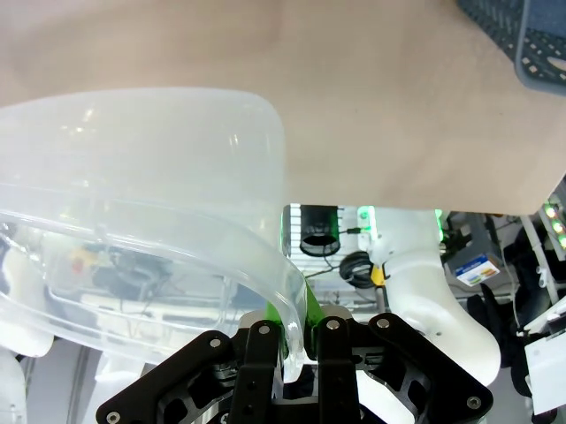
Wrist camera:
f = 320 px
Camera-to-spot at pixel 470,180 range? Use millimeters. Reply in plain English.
The depth is 393 mm.
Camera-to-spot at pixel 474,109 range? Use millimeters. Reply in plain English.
The depth is 307 mm.
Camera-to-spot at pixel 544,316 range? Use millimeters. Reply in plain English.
The depth is 1134 mm.
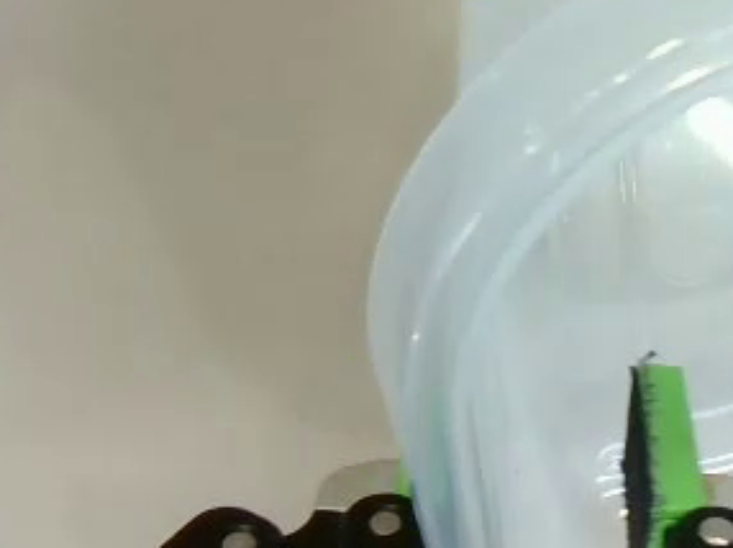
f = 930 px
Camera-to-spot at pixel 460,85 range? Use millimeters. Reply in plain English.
The depth is 174 mm.
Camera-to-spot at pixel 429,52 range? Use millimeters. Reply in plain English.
The depth is 170 mm.
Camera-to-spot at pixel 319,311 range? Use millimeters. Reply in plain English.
The depth is 205 mm.
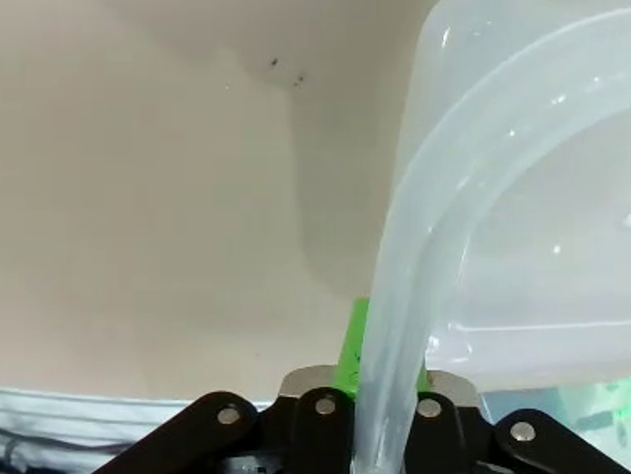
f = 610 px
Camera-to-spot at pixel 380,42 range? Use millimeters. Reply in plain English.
The depth is 160 mm.
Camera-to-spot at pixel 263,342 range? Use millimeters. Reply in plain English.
The depth is 235 mm.
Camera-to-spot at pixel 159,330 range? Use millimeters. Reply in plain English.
The depth is 229 mm.
